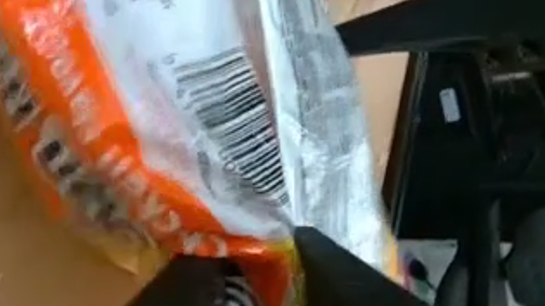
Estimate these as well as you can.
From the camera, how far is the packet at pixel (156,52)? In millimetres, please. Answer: 104mm.
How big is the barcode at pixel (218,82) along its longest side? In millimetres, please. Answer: 28mm.
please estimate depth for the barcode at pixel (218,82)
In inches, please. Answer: 4.3in.
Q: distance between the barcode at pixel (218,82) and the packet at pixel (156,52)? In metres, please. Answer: 0.014m.
